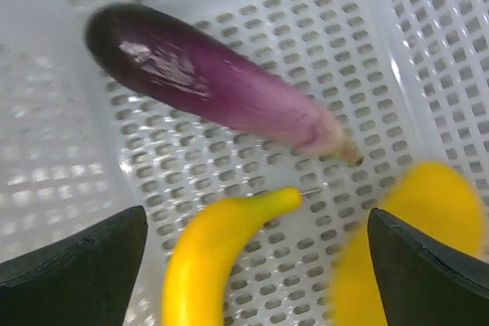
To move the purple eggplant toward the middle of the image, do I slide it right or left? Answer: right
If the picture were flipped upside down, would the yellow fruit located at <432, 198> be below the purple eggplant? Answer: no
Suppose the robot is aiming for the purple eggplant but is positioned above the yellow fruit located at <432, 198> by mistake. To fix this, should it move right or left? Answer: left
Which side of the yellow fruit located at <432, 198> needs a block so the yellow banana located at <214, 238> can't slide sideways into it, right or left, from the camera's view? Answer: left
Measuring distance in pixels from the image's bottom edge, which of the yellow fruit located at <432, 198> or the purple eggplant is farther? Answer: the purple eggplant
